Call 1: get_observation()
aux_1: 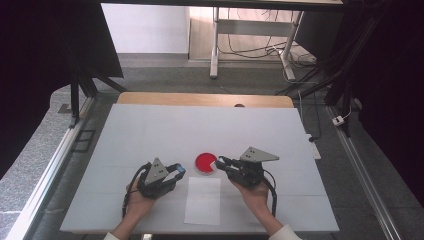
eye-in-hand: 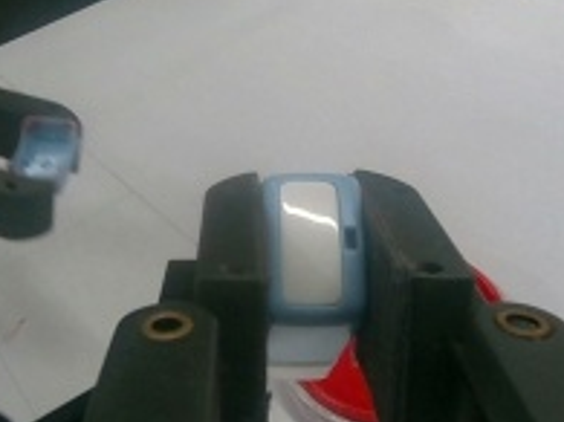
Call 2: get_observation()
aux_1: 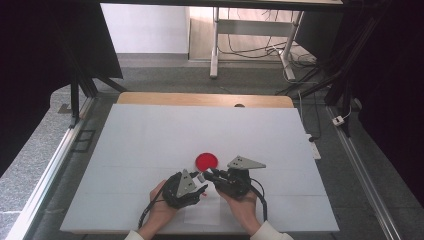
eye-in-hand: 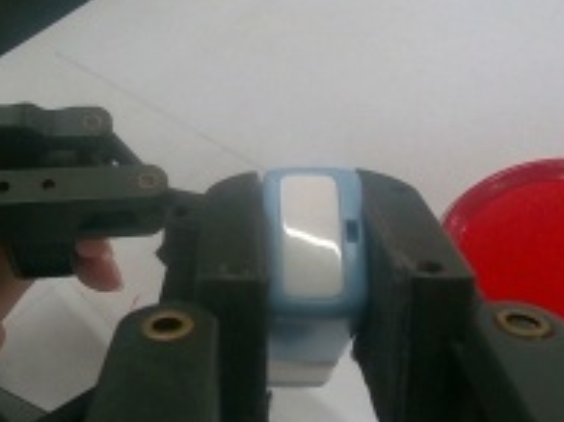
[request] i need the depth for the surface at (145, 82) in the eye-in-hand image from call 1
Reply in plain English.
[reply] Around 39.5 cm.
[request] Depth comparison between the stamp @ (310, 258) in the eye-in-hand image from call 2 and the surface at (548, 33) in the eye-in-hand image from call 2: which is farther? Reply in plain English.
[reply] Probably the surface at (548, 33) in the eye-in-hand image from call 2.
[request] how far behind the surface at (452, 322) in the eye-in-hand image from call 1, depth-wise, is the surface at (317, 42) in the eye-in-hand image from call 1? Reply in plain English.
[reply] 32.9 cm, approximately.
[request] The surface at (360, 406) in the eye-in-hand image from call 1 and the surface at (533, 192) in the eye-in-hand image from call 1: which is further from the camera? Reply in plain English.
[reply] That would be the surface at (533, 192) in the eye-in-hand image from call 1.
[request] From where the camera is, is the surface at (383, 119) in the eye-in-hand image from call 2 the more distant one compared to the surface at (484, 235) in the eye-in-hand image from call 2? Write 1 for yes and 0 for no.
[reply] 1
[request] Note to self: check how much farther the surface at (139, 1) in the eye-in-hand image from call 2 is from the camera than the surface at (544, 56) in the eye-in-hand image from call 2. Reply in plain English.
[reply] About 16.0 cm further away.
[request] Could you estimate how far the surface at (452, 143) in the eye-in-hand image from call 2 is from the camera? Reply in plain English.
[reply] Around 25.4 cm.
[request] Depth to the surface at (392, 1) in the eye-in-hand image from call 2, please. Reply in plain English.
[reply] Close to 34.2 cm.
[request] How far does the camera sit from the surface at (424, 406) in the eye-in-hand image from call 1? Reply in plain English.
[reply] Maybe 7.7 cm.
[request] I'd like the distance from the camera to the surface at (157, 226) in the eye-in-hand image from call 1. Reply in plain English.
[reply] About 29.2 cm from the camera.
